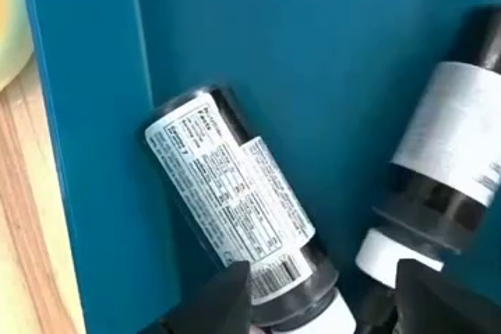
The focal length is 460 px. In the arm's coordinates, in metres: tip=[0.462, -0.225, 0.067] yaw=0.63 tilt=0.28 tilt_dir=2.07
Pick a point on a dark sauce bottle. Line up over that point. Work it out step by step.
Dark sauce bottle: pixel (251, 228)
Where the gripper would land: (317, 256)
Gap right in the image ≈ -0.021 m
Gap up in the image ≈ 0.010 m
Image right, in the arm's axes = (cos(yaw), sin(yaw)) = (cos(0.63), sin(0.63)) = (0.808, 0.589)
Image up, in the arm's axes = (-sin(yaw), cos(yaw)) = (-0.589, 0.808)
Move = gap right × image right + gap up × image up = -0.021 × (0.808, 0.589) + 0.010 × (-0.589, 0.808) = (-0.023, -0.004) m
New position = tip + move = (0.462, -0.225) + (-0.023, -0.004) = (0.439, -0.229) m
Distance to move = √((-0.023)² + (-0.004)²) = 0.023 m
Lined up to begin with (within 0.02 m)? 0.023 ≥ 0.02, so no
